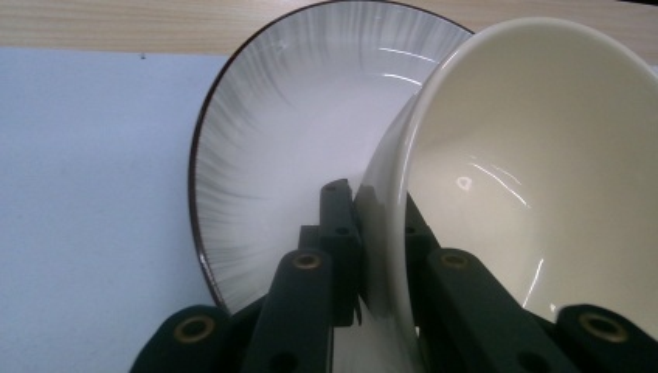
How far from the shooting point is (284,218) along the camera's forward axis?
13.0cm

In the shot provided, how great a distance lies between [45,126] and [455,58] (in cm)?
14.1

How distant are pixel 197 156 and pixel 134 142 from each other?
4.4cm

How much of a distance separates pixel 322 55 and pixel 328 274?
0.115 metres

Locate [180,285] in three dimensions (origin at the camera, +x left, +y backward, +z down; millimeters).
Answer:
(52, -118, 34)

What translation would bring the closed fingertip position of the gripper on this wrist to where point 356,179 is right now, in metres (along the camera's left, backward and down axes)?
(-0.002, -0.034, -0.011)

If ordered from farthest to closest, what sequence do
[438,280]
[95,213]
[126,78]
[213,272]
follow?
[126,78] → [95,213] → [213,272] → [438,280]

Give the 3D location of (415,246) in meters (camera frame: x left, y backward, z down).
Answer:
(-0.019, -0.073, 0.013)

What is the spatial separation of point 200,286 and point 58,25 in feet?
0.481

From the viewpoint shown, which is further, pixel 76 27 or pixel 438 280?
pixel 76 27

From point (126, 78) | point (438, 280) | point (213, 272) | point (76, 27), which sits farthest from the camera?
point (76, 27)

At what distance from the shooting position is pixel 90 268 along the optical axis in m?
0.111

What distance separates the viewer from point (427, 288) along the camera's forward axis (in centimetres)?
6.5

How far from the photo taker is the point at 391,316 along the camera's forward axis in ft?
0.225

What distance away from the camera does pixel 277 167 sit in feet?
0.442

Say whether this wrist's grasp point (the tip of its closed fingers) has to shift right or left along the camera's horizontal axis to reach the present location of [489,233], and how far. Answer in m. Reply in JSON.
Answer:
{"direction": "right", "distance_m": 0.051}

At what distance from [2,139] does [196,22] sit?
0.355ft

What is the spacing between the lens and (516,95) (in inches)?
4.15

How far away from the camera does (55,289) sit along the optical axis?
0.107 m

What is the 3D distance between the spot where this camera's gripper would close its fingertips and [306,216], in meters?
0.028

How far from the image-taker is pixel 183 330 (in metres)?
0.058

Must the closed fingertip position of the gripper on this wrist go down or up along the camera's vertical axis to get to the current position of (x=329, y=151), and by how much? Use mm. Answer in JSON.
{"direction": "up", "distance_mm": 23}

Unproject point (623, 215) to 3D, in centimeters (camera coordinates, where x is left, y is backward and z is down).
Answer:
(-8.8, -10.1, 0.9)

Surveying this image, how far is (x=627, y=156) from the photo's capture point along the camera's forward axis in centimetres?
9.9

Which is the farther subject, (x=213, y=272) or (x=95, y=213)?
(x=95, y=213)

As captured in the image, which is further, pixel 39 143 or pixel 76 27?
pixel 76 27

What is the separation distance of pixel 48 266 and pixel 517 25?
0.512ft
